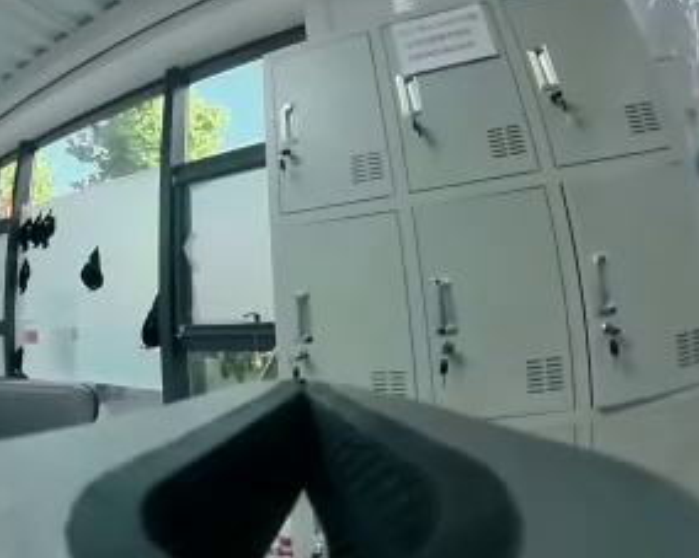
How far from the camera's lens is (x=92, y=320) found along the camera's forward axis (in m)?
1.927

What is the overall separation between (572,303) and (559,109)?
1.241ft

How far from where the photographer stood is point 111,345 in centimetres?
187.1

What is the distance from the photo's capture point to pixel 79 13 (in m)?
1.446

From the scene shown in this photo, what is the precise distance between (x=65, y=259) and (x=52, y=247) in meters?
0.192

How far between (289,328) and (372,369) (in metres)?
0.196

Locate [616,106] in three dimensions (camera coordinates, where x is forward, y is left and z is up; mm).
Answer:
(613, -545, 319)

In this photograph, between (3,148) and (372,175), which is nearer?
(372,175)

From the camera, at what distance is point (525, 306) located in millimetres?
667

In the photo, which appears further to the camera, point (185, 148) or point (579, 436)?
point (185, 148)

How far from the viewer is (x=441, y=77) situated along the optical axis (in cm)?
71.1

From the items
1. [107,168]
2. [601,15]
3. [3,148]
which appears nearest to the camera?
[601,15]

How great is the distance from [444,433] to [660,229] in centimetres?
76.3

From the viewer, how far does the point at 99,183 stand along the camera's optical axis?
6.444ft

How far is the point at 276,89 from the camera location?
2.693ft

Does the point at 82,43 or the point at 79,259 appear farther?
the point at 79,259

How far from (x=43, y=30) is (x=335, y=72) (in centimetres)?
215.5

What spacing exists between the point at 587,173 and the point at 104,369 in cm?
233.8

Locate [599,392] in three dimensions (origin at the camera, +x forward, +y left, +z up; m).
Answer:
(0.625, -0.452, -0.219)

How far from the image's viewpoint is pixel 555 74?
2.117 ft

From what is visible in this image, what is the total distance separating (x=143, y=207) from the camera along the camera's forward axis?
1840 mm

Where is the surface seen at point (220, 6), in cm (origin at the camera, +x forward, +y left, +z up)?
(138.5, 60.1, 127.1)

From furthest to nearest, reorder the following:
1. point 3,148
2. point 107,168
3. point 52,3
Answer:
1. point 3,148
2. point 107,168
3. point 52,3
